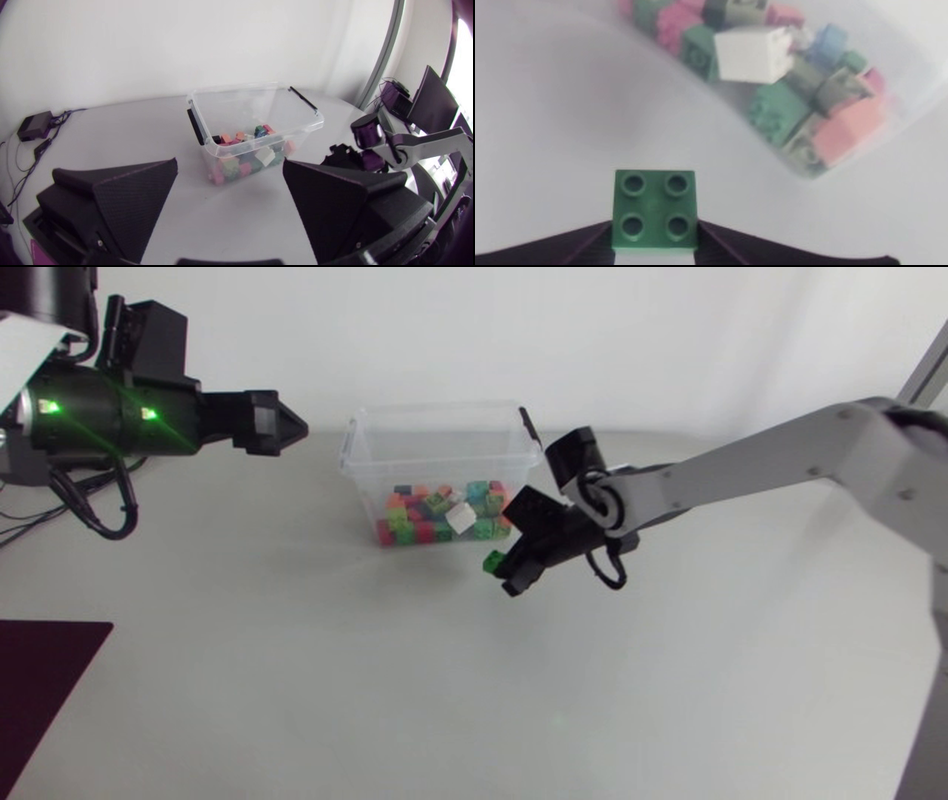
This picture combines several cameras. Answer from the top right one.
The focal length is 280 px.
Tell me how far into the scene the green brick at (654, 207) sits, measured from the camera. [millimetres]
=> 97 mm.
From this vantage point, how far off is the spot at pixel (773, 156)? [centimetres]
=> 18.4 cm.
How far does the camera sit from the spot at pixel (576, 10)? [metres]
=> 0.237 m.
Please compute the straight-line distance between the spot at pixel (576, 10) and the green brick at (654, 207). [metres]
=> 0.232 m.
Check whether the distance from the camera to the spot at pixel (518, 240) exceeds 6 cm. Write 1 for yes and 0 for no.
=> 1
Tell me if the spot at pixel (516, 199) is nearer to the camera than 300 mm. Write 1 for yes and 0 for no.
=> 1
